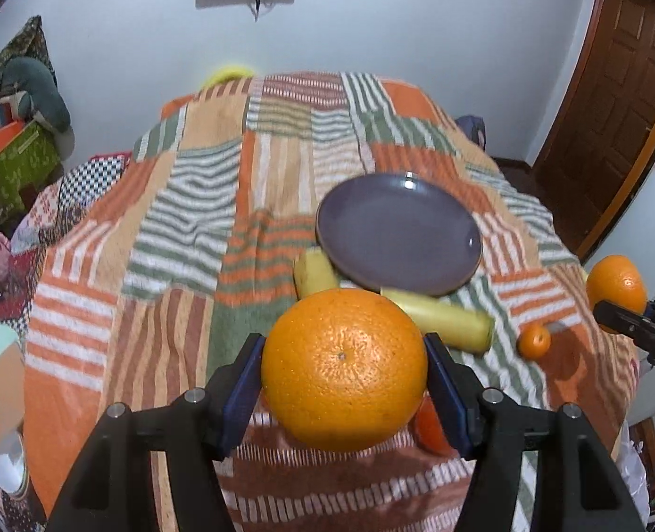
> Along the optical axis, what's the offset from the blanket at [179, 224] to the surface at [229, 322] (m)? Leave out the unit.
-0.074
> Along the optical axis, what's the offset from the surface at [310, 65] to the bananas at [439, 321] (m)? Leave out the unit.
-0.847
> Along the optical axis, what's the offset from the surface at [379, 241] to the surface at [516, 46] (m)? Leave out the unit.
0.730
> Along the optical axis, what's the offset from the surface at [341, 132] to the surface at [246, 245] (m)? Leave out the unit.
-0.171
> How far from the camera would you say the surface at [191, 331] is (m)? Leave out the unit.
0.210
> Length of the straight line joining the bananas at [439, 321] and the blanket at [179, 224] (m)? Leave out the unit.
0.305
